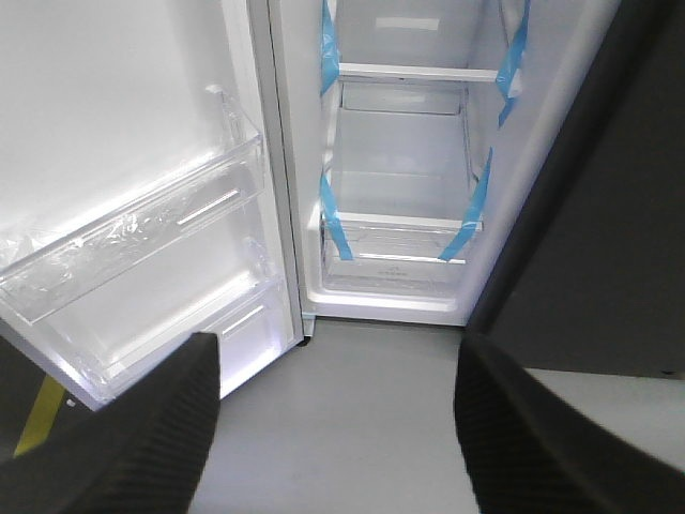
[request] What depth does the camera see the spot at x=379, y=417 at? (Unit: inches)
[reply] 43.3
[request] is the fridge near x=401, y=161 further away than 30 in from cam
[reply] yep
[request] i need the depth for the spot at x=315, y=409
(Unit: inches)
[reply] 43.8
